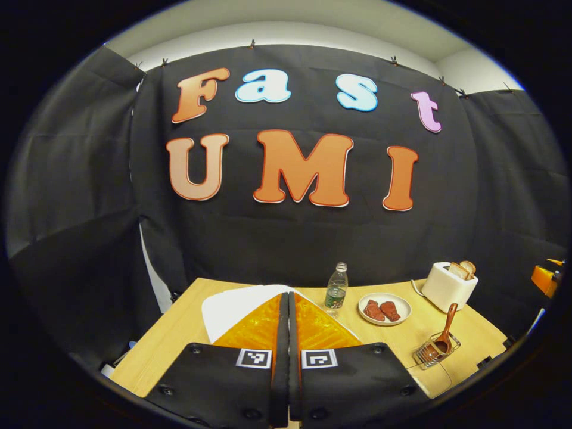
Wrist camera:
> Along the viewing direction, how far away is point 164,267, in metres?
0.853
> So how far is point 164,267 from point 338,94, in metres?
1.274
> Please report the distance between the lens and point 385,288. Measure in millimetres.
696
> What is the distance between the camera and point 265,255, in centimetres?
77.5
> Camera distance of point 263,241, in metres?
0.761
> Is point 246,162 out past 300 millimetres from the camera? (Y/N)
Y.
